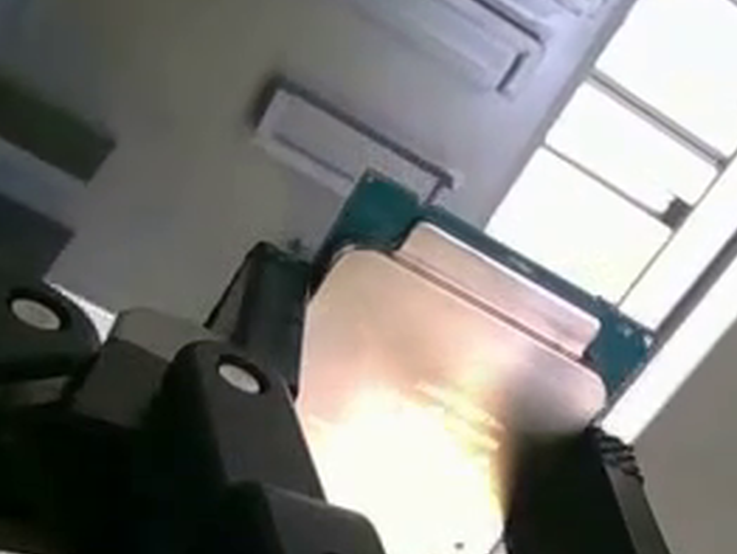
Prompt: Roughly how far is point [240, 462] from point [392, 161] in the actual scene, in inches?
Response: about 9.6 inches

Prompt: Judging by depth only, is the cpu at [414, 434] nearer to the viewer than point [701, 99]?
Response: yes

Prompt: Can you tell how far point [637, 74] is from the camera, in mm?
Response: about 334 millimeters

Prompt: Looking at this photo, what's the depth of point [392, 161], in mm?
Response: about 331 millimeters

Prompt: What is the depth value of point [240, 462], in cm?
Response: about 9.3 centimeters

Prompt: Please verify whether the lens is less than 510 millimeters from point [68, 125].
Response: yes

